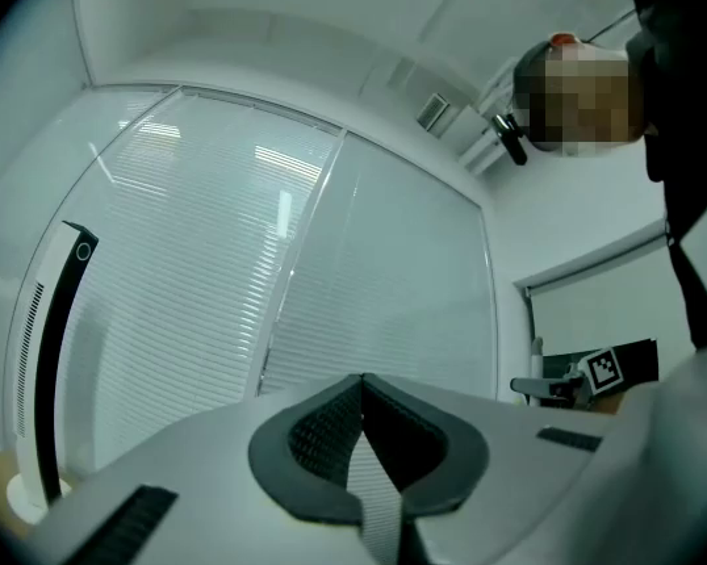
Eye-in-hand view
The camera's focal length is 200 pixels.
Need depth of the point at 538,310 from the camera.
around 103.5 cm
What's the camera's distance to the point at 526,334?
around 105.5 cm
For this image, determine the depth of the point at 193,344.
around 49.5 cm
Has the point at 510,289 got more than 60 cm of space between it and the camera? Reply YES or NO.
YES
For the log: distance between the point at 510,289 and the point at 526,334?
around 33.1 cm
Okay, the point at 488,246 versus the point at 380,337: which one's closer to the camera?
the point at 380,337
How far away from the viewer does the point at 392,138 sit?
around 115.8 cm
